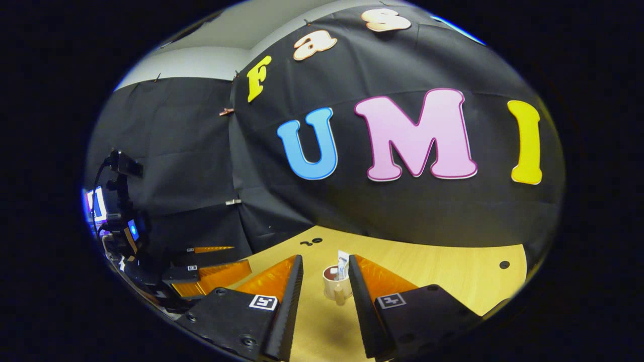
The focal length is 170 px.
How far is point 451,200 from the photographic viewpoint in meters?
0.382

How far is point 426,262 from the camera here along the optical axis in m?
0.419

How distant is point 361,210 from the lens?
625mm

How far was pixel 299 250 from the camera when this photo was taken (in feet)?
2.220

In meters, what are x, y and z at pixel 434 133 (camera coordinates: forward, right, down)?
(0.350, 0.311, -0.164)

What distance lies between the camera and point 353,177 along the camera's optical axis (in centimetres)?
58.0

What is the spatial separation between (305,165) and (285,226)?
1.634 feet

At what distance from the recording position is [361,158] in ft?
1.725

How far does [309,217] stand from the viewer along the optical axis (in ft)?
2.892

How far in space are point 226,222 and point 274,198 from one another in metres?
0.438

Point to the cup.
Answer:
(334, 287)

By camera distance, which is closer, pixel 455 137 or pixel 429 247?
pixel 455 137

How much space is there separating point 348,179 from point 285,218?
0.537m

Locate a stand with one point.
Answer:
(118,211)

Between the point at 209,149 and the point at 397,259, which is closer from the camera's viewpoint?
the point at 397,259

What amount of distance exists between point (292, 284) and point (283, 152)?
724 millimetres

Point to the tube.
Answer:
[343,263]

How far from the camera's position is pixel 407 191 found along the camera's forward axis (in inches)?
18.57

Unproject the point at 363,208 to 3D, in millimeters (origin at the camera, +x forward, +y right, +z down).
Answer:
(617, 159, 100)

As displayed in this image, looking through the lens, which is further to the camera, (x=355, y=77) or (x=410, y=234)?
(x=410, y=234)
